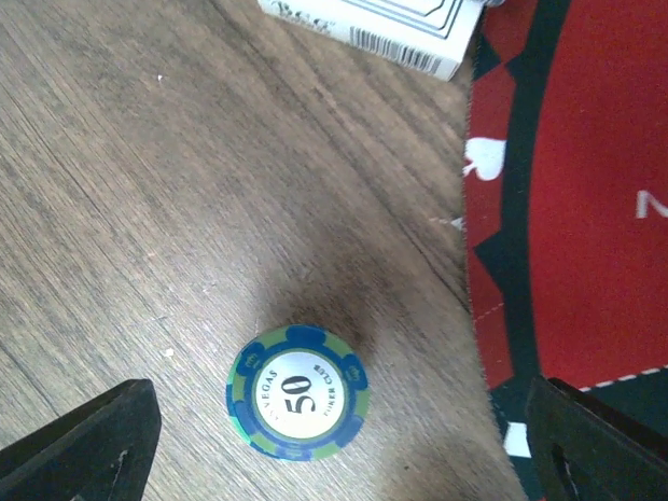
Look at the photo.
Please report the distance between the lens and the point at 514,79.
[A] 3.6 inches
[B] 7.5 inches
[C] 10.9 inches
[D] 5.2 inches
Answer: [D]
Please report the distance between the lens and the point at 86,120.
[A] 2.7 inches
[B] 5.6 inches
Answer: [B]
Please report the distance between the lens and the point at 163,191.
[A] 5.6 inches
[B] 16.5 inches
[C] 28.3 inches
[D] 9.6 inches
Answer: [A]
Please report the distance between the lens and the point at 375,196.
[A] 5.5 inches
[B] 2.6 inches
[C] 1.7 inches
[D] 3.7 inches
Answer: [A]
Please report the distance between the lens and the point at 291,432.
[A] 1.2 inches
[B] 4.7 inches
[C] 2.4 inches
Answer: [B]
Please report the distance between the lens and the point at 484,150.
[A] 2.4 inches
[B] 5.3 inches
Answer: [B]
